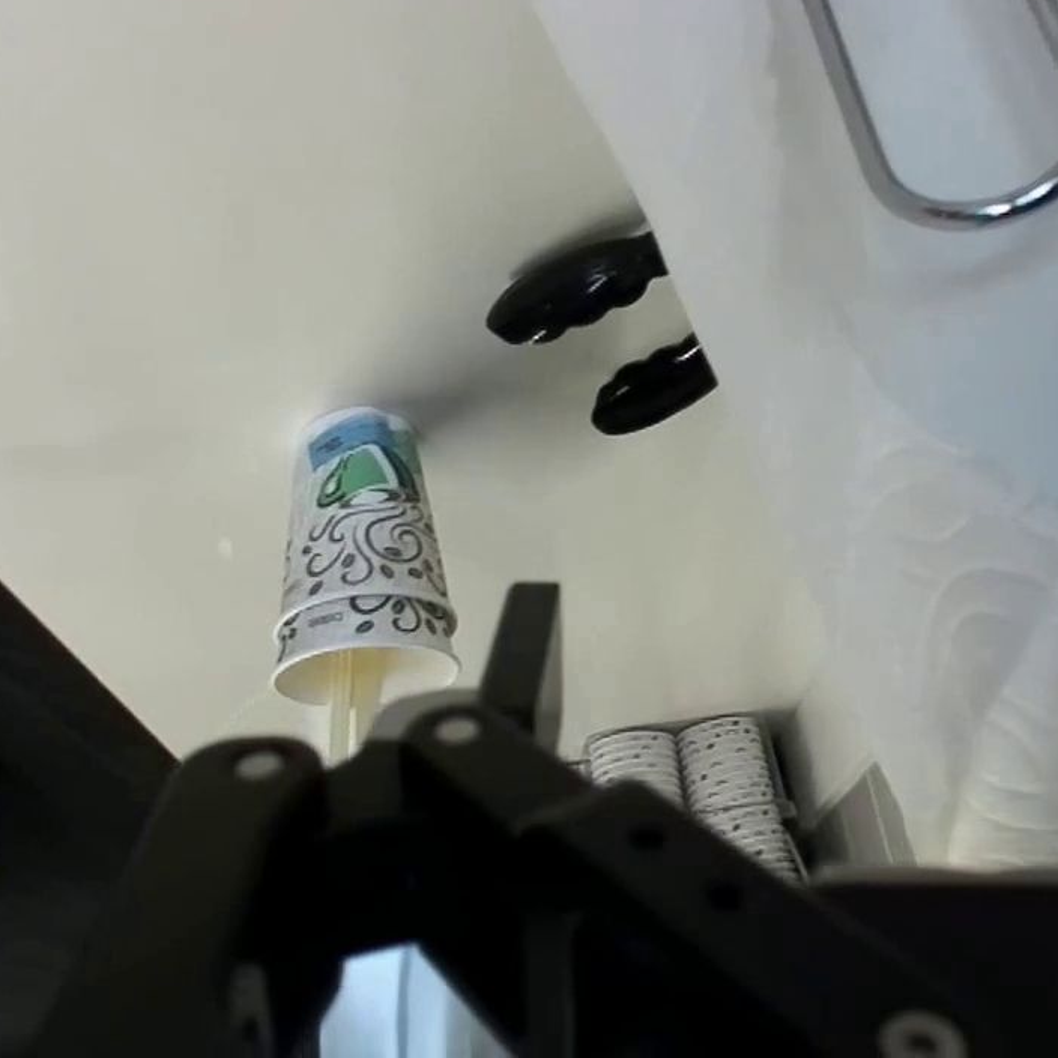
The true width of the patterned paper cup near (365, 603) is 0.073 m.
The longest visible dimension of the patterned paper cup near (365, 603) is 0.143 m.
